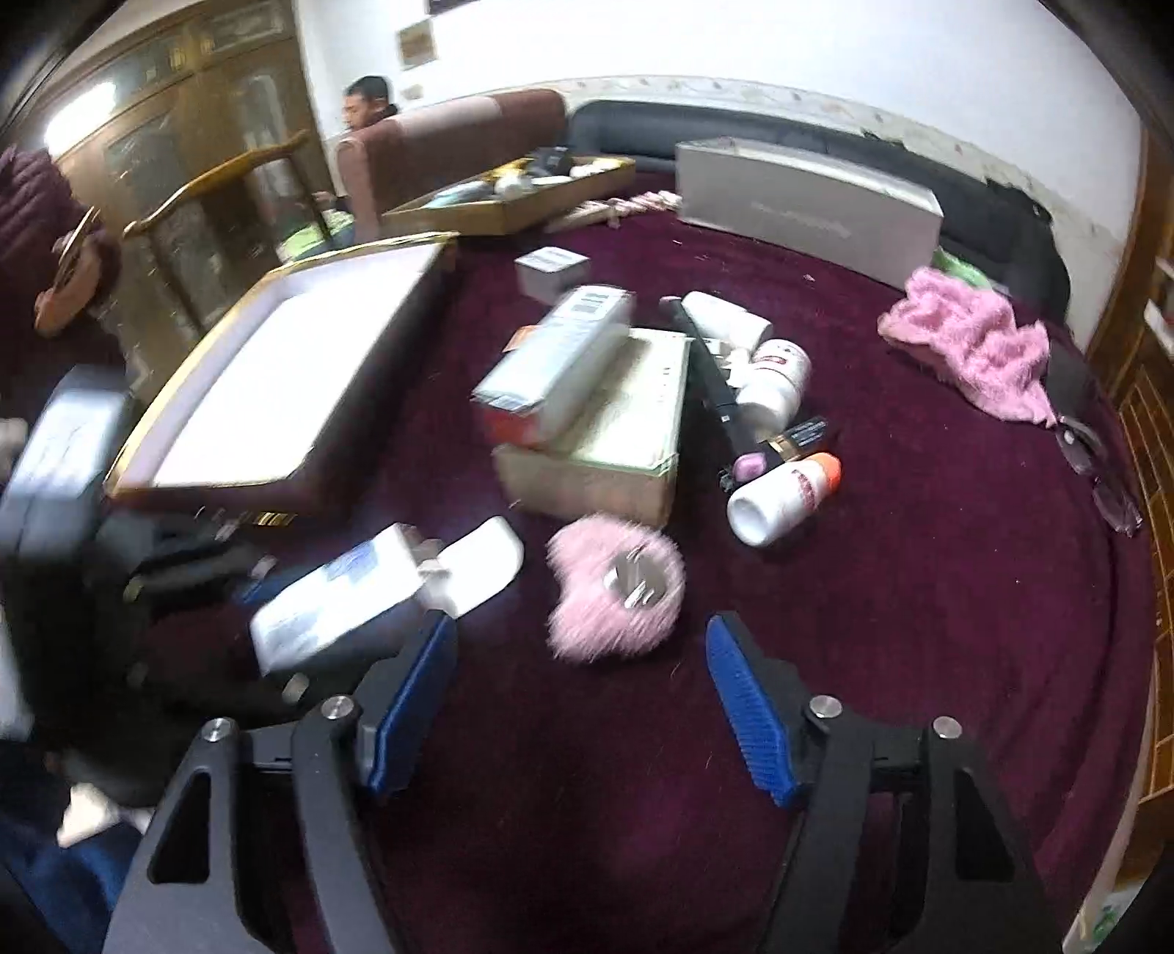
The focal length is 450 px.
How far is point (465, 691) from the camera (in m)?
0.162
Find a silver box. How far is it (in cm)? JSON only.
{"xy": [874, 223], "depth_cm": 31.1}
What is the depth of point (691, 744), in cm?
14.4
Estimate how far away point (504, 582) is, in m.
0.191
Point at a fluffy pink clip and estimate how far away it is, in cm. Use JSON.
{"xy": [593, 624], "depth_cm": 15.3}
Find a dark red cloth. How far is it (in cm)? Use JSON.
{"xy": [588, 809], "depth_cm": 13.1}
